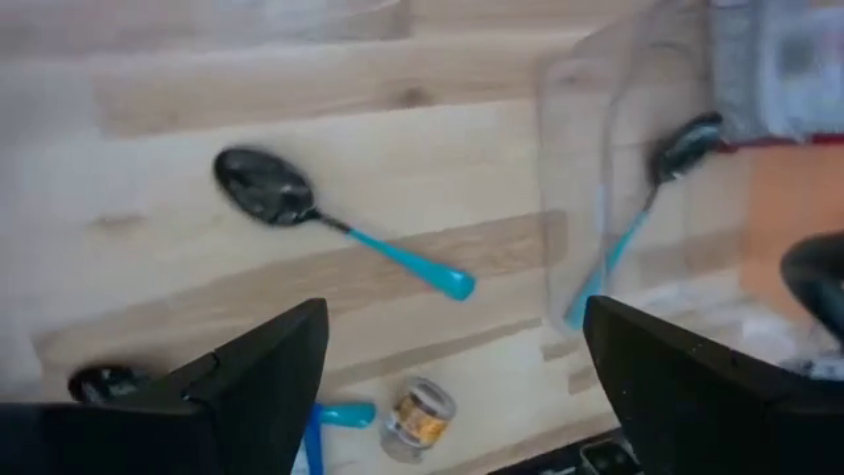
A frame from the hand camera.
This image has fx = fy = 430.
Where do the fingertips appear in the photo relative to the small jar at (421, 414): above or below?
Above
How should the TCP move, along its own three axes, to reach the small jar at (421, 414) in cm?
Left: 1.3 centimeters, down: 16.8 centimeters, forward: 15.1 centimeters
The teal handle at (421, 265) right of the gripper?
No
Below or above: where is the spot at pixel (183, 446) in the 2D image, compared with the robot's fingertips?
Below
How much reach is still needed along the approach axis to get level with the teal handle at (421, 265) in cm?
Approximately 19.0 centimeters
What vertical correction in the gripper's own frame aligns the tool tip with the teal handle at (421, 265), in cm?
Down: 6.7 centimeters
